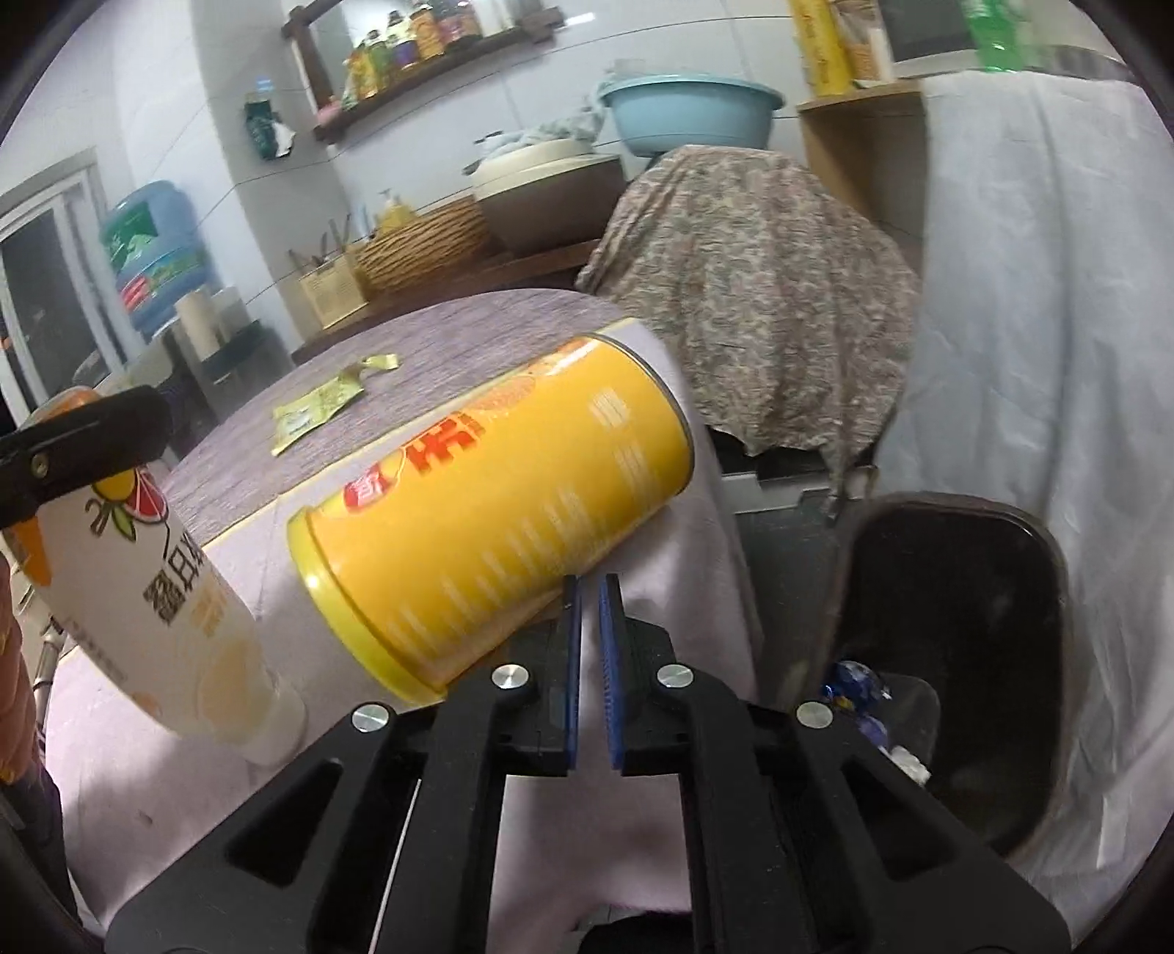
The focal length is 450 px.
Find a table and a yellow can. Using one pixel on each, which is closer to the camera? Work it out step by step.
Table: at (685, 636), depth ~ 13.0 cm
Yellow can: at (499, 514), depth ~ 10.9 cm
Comparison: 10.9 < 13.0
Closer to the camera: yellow can
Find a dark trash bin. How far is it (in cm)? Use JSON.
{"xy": [954, 624], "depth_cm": 33.4}
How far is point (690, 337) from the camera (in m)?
0.742
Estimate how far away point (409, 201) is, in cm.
104.7
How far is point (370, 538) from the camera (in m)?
0.097
